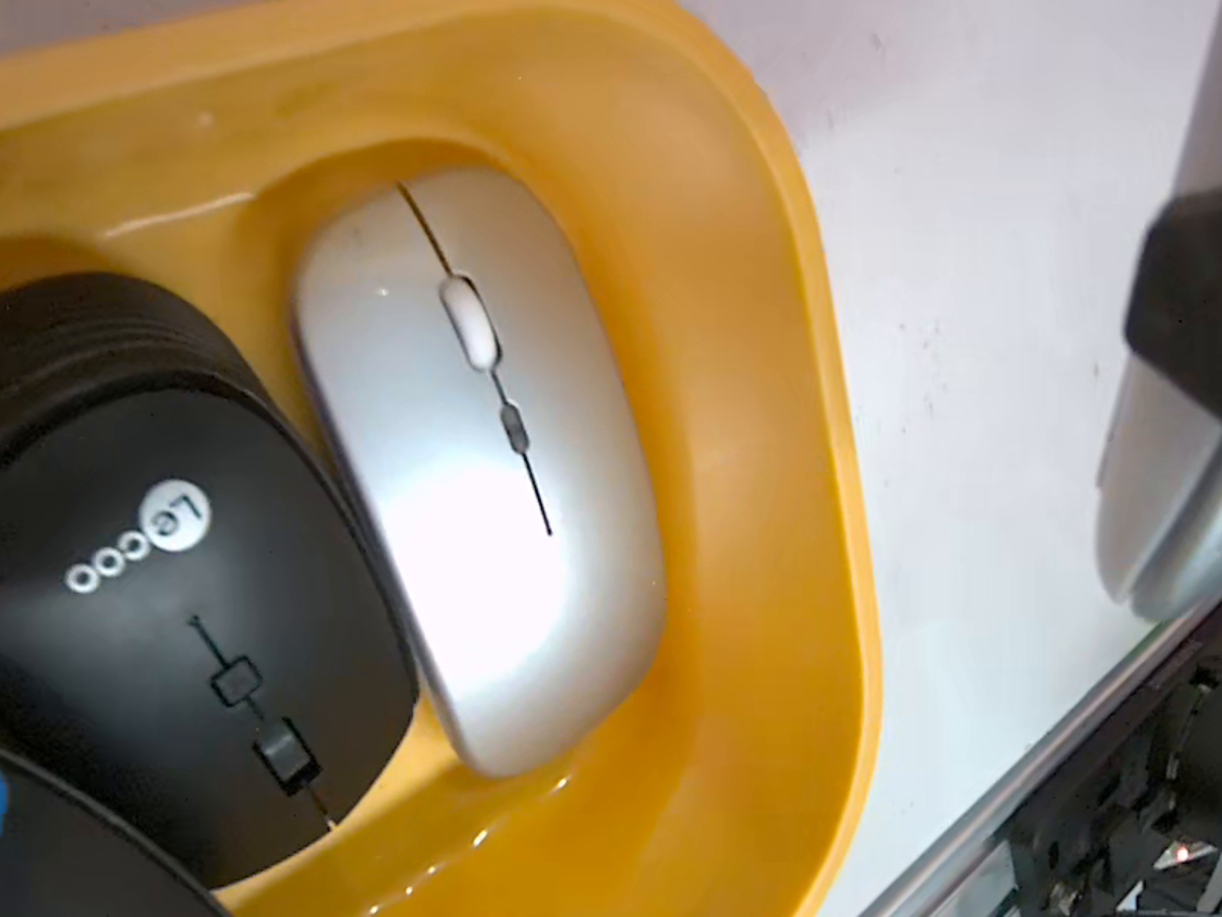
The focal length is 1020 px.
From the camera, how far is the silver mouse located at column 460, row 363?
~17.5 cm.

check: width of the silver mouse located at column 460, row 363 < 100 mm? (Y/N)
Y.

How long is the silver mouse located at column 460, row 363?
~10.6 cm.

